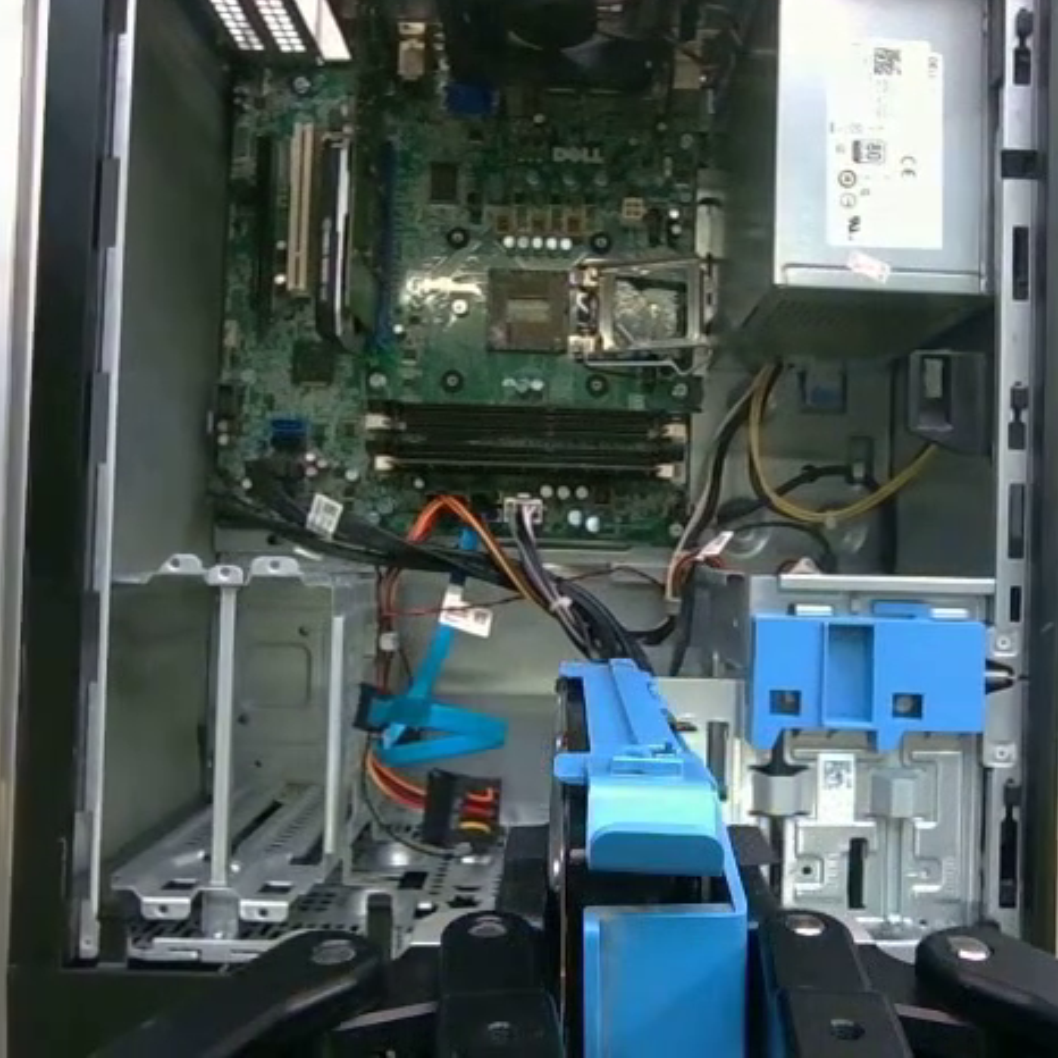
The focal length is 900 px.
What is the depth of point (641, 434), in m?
0.458
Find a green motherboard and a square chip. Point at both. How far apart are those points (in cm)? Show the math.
Green motherboard: pixel (412, 219), depth ~ 46.7 cm
Square chip: pixel (527, 298), depth ~ 46.4 cm
Gap across the image ~ 7.4 cm
Depth gap = 46.7 - 46.4 = 0.3 cm
Total distance = sqrt(gap across the image**2 + depth gap**2) = sqrt(7.4**2 + 0.3**2) = 7.4 cm
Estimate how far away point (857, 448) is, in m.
0.476
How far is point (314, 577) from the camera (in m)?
0.329
